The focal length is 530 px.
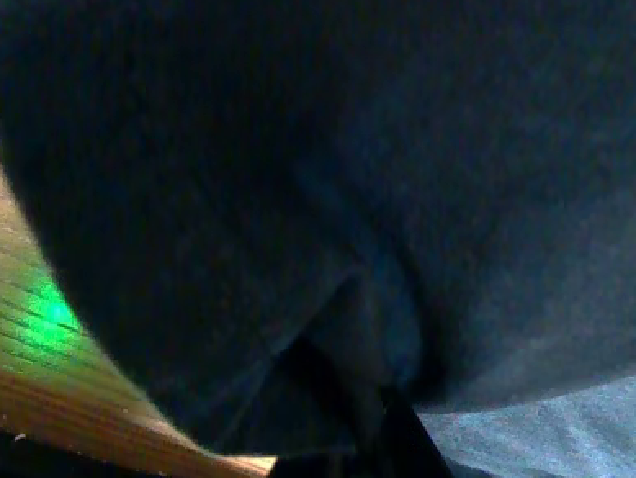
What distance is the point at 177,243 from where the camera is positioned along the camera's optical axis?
7.3cm

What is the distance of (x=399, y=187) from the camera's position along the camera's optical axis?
0.07 meters

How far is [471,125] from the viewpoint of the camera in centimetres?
6.2

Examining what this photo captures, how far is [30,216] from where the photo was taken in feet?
0.22

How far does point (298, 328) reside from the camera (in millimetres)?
82

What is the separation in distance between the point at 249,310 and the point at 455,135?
39mm

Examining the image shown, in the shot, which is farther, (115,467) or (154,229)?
(115,467)

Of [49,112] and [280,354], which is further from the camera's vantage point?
[280,354]

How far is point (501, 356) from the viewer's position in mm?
97

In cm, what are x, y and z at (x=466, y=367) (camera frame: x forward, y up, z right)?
(9.9, -2.4, 2.8)

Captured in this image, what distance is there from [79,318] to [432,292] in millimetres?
54

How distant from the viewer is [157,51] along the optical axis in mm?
52

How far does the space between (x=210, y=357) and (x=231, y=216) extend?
0.03 m

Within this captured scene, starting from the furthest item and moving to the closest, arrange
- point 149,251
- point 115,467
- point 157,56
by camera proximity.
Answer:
1. point 115,467
2. point 149,251
3. point 157,56

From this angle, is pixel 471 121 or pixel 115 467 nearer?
pixel 471 121

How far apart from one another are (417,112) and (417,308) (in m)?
0.04

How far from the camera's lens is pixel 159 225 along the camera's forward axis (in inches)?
2.78

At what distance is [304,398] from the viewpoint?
8.7 cm

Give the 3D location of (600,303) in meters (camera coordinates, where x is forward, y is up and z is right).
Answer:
(0.088, -0.011, 0.049)

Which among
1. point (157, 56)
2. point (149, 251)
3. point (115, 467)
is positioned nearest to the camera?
point (157, 56)

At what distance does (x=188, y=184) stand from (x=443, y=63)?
0.111 feet

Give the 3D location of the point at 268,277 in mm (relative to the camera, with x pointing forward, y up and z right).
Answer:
(77, -5, -7)

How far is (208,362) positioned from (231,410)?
0.01 m
